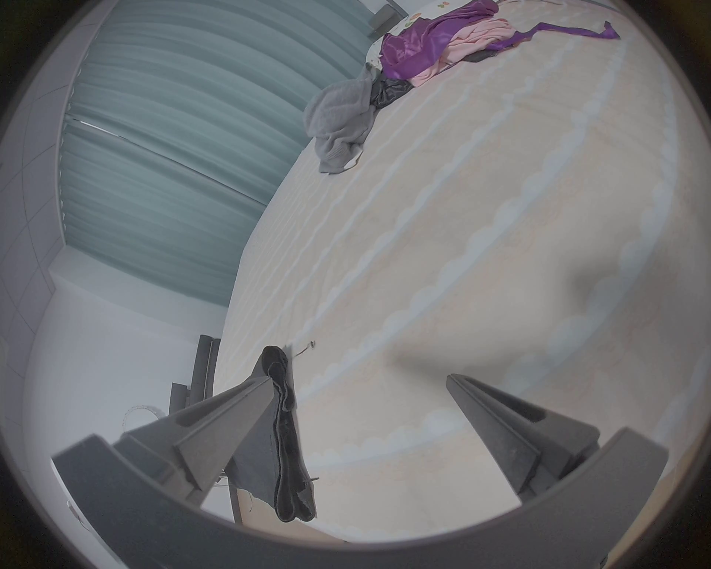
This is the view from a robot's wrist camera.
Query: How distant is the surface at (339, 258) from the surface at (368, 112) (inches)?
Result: 13.4 inches
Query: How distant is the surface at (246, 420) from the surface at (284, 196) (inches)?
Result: 34.2 inches
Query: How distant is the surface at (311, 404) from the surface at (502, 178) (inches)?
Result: 10.6 inches
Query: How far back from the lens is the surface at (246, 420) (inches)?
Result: 2.5 inches
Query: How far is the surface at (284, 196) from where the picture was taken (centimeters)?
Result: 76.3 centimeters
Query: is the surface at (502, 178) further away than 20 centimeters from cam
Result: no
